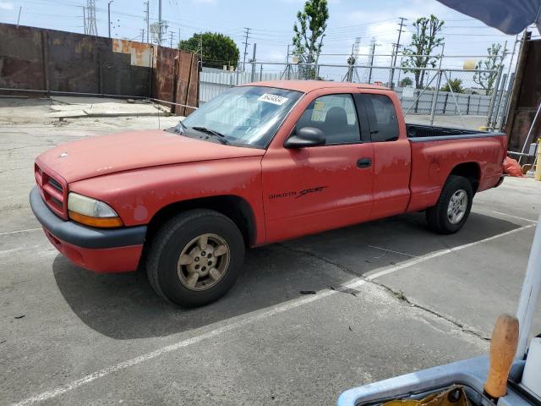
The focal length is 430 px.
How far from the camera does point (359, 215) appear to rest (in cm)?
453

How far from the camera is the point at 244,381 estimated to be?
8.88 feet

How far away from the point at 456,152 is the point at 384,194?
4.69 feet

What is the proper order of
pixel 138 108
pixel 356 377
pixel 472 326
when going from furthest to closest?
pixel 138 108 > pixel 472 326 > pixel 356 377

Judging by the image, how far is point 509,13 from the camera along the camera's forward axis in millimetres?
2146

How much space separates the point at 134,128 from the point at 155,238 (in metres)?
12.4

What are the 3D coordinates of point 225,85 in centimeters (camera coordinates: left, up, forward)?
(208, 541, 1994)

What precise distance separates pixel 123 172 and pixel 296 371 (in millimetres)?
1833

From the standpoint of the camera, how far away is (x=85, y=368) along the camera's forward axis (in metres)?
2.75

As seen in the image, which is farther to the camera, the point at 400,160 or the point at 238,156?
the point at 400,160

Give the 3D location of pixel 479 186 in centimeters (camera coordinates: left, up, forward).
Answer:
(-287, 23, 596)

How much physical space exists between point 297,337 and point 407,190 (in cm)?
248

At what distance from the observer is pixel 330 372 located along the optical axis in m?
2.83

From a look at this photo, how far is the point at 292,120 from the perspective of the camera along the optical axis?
392 centimetres

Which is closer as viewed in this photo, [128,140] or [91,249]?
[91,249]

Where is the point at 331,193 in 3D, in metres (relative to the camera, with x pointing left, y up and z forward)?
(-0.59, 0.09, 4.18)

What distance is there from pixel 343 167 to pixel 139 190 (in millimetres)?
2027

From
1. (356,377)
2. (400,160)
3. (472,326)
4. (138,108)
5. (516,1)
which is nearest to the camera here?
(516,1)

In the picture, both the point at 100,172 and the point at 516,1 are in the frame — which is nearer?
the point at 516,1

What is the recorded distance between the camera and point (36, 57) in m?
17.9

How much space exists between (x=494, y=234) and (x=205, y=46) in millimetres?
68674

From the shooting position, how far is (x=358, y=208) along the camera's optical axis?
448cm

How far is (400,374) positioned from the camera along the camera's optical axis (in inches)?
112
